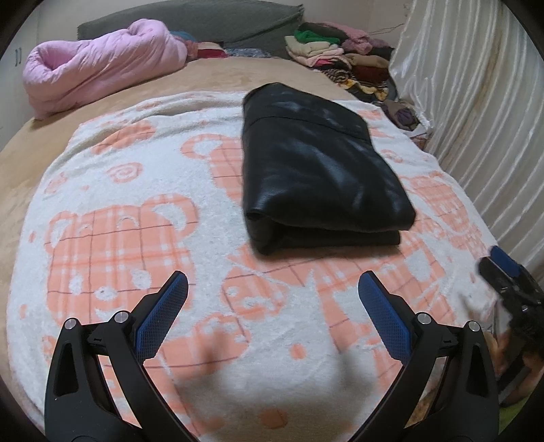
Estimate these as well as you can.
Prompt: Work out how far the black leather garment near column 316, row 169 is from the camera's viewpoint. [cm] Reply in plain English.
Response: 18.8cm from the camera.

Prompt: What is the depth value of the spot at column 210, row 377 in cm? Reply in plain English.
Response: Maybe 11.9cm.

Prompt: Is it the spot at column 417, row 180 or the spot at column 178, row 85 that's closer to the camera? Reply in plain English.
Response: The closer one is the spot at column 417, row 180.

